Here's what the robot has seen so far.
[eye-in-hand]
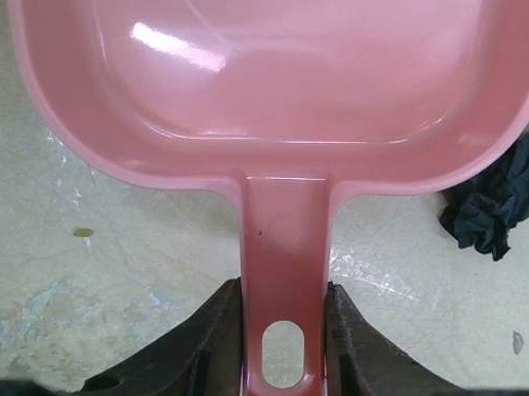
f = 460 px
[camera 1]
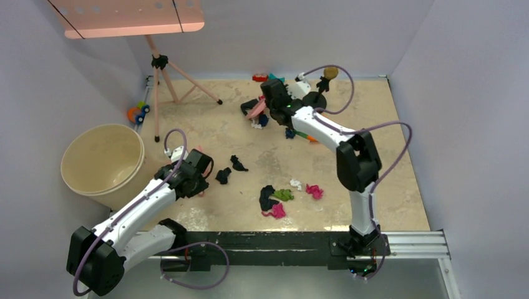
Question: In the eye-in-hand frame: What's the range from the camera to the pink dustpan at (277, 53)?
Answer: ~14.8 centimeters.

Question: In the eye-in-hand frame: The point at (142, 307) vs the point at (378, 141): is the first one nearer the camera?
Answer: No.

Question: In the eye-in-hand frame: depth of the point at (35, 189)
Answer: ~19.8 centimeters.

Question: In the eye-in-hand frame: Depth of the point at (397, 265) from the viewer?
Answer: ~21.0 centimeters.

